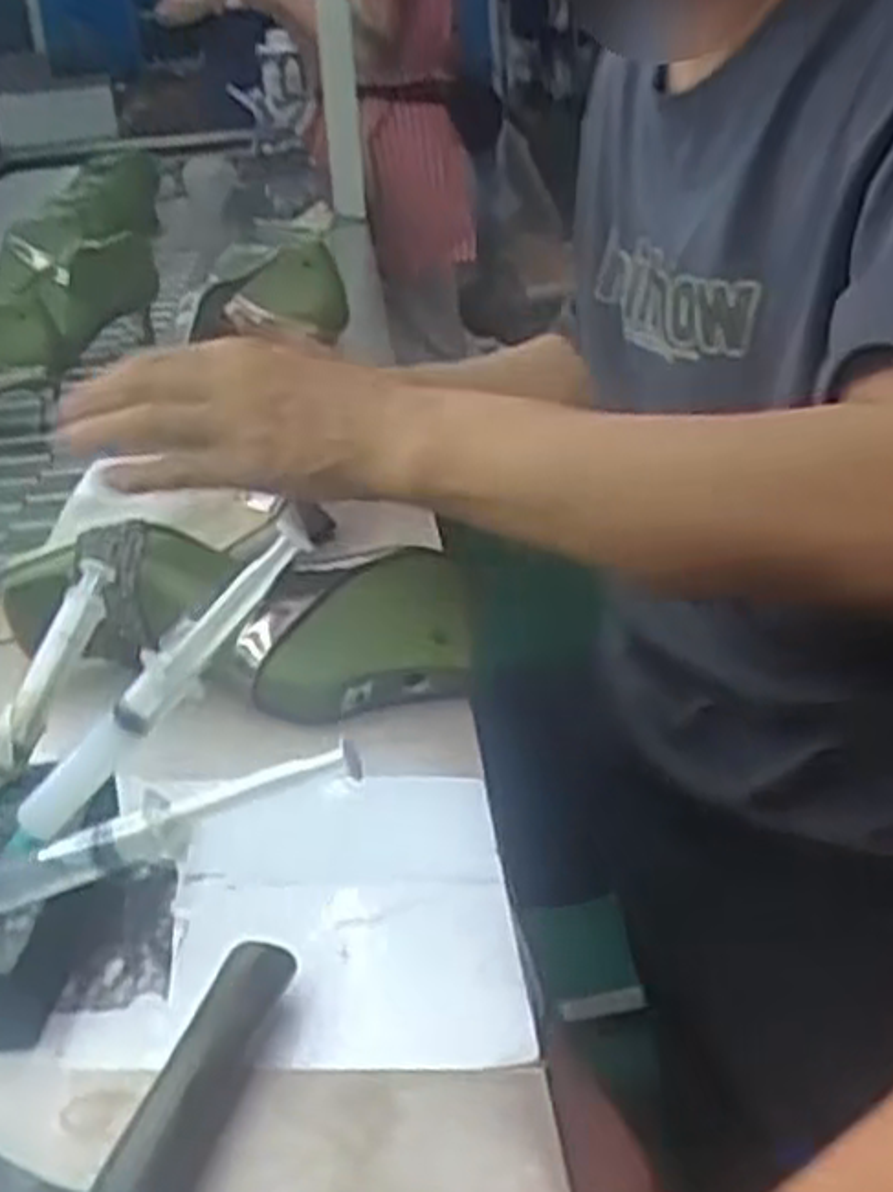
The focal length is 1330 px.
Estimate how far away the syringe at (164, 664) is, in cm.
46.9
